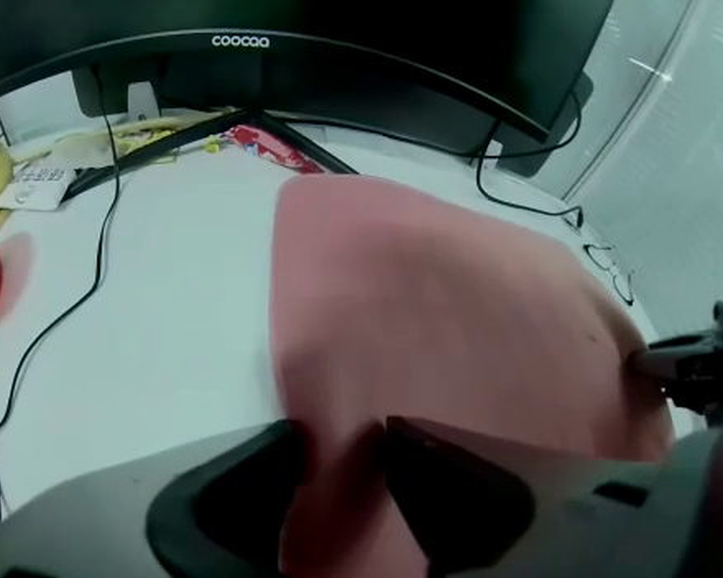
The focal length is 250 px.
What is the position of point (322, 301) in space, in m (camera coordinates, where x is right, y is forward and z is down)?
(-0.023, 0.146, 0.007)

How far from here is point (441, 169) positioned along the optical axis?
1.139 ft

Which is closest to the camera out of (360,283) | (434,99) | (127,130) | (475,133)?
(360,283)

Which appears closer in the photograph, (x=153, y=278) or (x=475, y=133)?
(x=153, y=278)

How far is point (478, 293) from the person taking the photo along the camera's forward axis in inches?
7.74

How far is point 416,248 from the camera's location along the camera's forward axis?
198mm

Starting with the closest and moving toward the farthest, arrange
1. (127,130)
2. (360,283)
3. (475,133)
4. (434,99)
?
(360,283), (127,130), (434,99), (475,133)

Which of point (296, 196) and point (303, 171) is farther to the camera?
point (303, 171)

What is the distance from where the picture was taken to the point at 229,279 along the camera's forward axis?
13.9cm

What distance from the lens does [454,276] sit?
19.5 centimetres

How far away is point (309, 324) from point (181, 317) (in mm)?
73

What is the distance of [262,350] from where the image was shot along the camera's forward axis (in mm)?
121

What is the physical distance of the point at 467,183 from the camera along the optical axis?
353 millimetres

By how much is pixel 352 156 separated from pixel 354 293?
21.1 centimetres

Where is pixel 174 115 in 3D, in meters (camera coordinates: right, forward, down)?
(-0.230, 0.230, -0.227)

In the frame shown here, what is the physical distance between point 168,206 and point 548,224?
0.538 metres

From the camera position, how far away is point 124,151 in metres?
0.175

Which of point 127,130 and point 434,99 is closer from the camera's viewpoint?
point 127,130

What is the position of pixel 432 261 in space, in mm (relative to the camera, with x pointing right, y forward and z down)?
(57, 196, -22)

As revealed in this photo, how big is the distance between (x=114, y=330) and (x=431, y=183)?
34.7 cm

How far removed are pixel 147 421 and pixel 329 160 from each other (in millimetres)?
252

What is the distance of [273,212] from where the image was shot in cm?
18.5

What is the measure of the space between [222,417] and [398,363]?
9.5 cm
